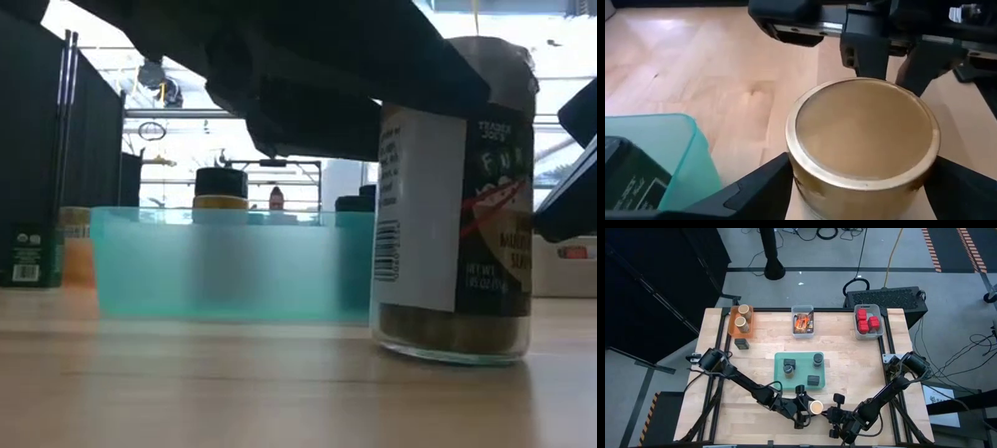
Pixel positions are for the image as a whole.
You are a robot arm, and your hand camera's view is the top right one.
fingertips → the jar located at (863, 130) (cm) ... 2.8
